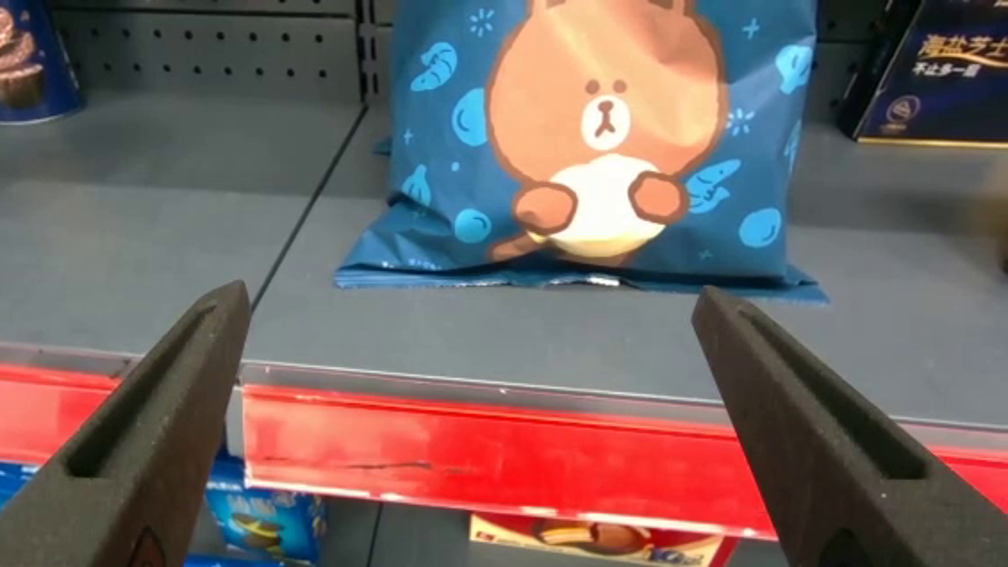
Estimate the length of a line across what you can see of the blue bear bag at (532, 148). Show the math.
True size: about 15.4 cm
Opposite edges: (391, 148), (796, 148)
Apparent size = 796 - 391 = 405 px
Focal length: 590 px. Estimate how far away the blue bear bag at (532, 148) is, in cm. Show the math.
Distance from the camera = focal length * true size / apparent size = 590 * 15.4 / 405 = 22.4 cm
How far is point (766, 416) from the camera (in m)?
0.096
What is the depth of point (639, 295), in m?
0.248
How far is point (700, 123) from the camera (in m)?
0.204
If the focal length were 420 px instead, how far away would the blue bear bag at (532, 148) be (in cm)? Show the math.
Distance from the camera = focal length * true size / apparent size = 420 * 15.4 / 405 = 16.0 cm
